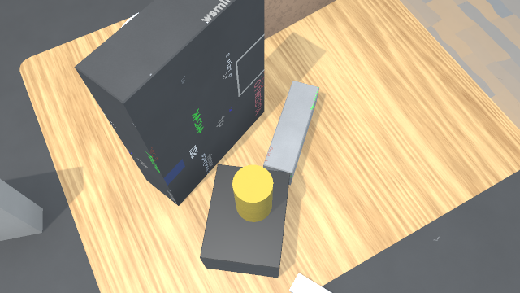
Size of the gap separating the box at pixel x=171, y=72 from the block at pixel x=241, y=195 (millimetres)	15
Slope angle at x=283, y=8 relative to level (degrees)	90
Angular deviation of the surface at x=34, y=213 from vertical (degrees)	0
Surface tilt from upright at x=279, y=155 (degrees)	90
